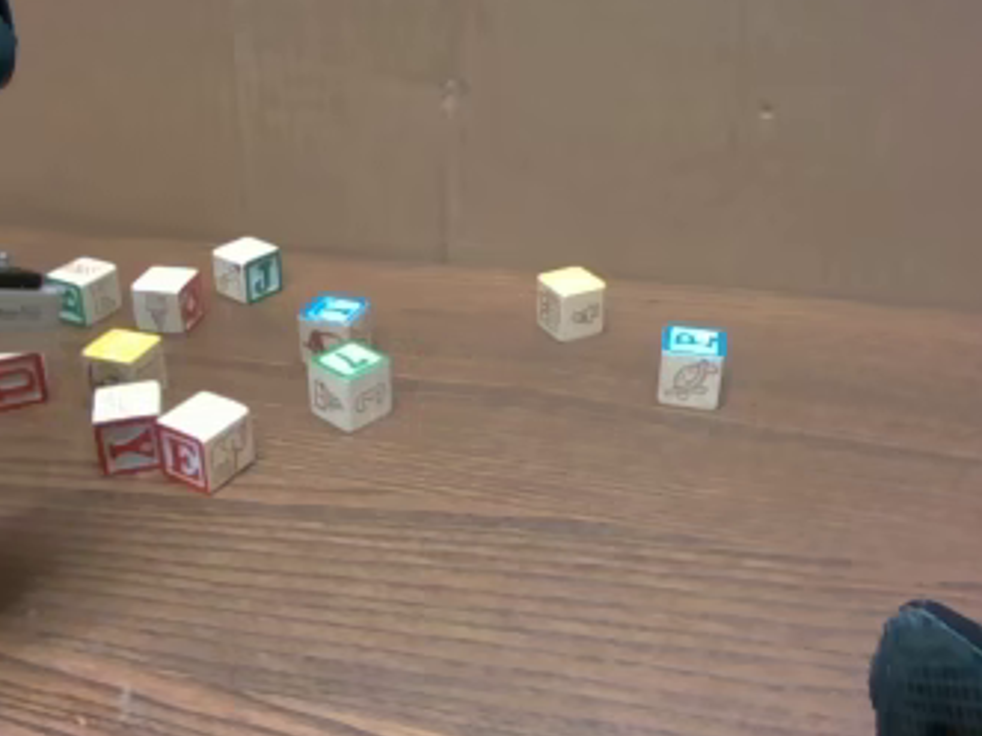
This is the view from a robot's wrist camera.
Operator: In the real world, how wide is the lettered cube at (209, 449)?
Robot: About 4.0 cm.
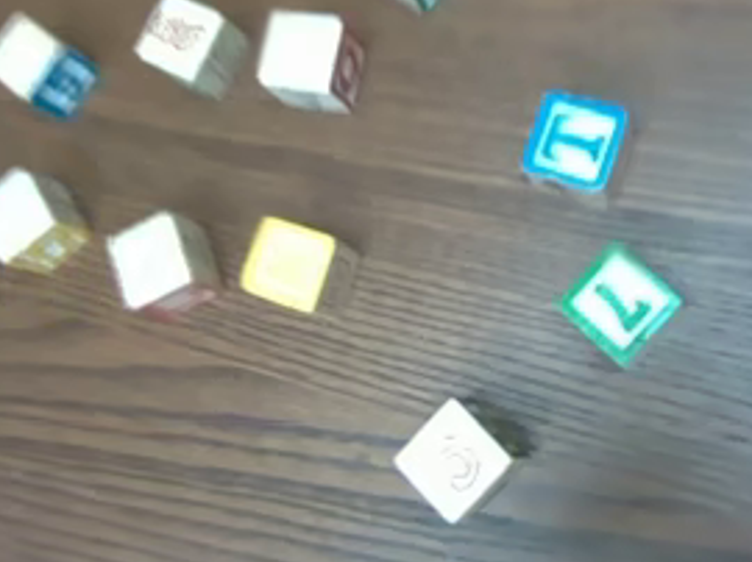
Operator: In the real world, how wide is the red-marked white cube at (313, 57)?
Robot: About 4.0 cm.
